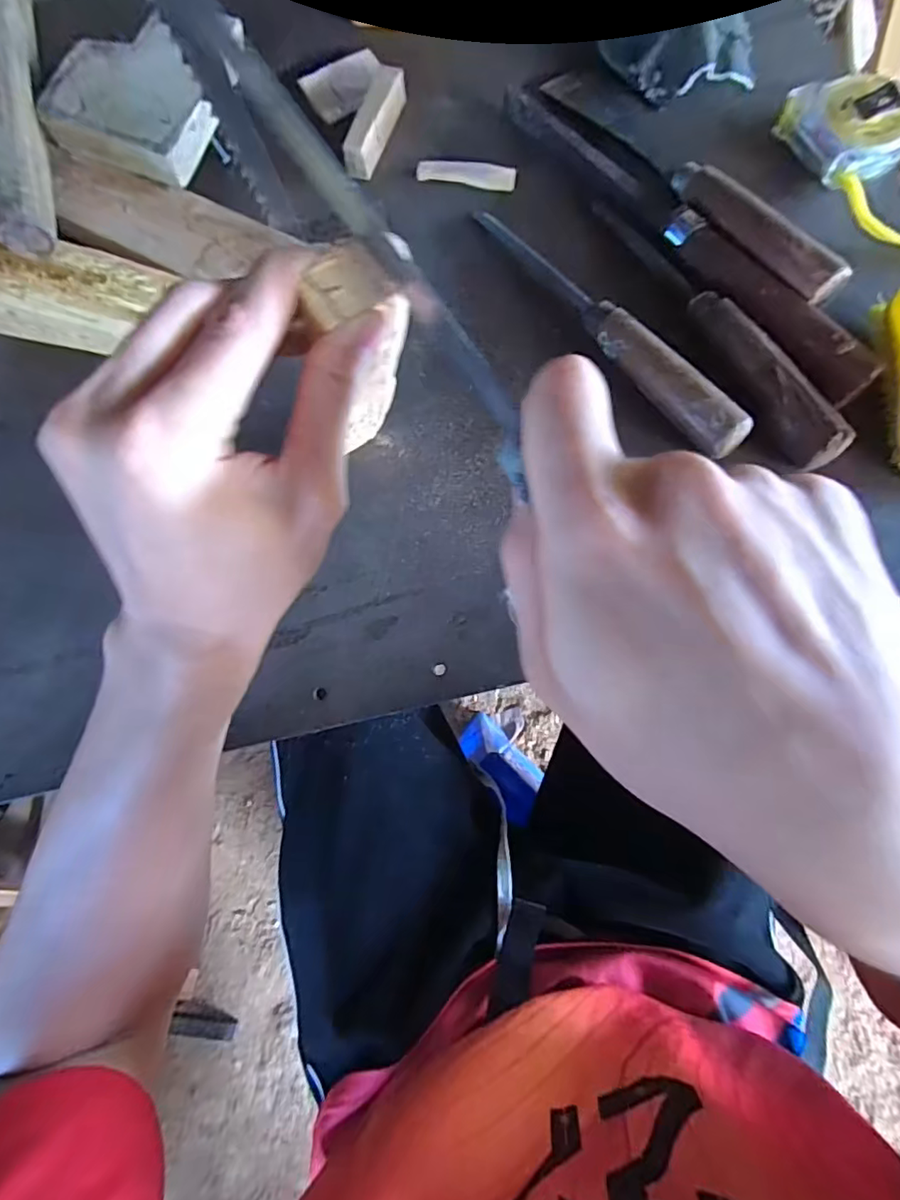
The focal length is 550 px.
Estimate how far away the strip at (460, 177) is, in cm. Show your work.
Edges: (416, 167), (516, 181)
Physical span ≈ 7.2 cm
Span in pixels = √((516 - 416)² + (181 - 167)²) = 101 px
Depth = focal length · physical span / span in pixels = 550 · 7.2 / 101 = 39.2 cm
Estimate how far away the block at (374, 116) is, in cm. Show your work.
Edges: (399, 68), (350, 175)
Physical span ≈ 8.3 cm
Span in pixels = √((399 - 350)² + (175 - 68)²) = 118 px
Depth = focal length · physical span / span in pixels = 550 · 8.3 / 118 = 38.7 cm
